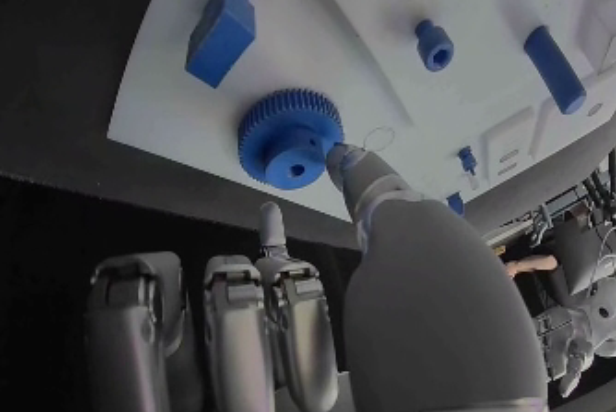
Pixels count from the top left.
What depth does the camera see the toothed round blue gear at x=290, y=137 at? Tell me briefly. 11.8 cm or so.
I'd like to know the width of the toothed round blue gear at x=290, y=137. Tell me briefly. Looks like 5.5 cm.
